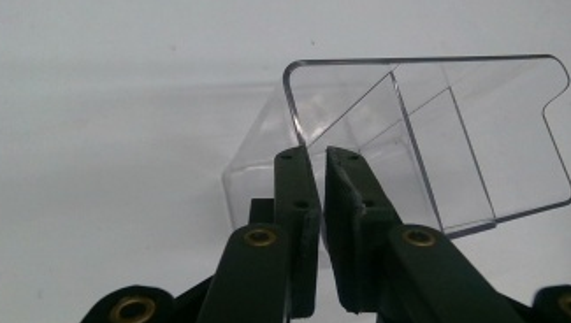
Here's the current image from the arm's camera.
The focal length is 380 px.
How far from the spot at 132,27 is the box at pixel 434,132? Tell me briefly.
roughly 16.9 cm
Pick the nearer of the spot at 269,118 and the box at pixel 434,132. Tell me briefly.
It's the spot at 269,118.
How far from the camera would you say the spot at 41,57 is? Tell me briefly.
About 19.4 cm from the camera.
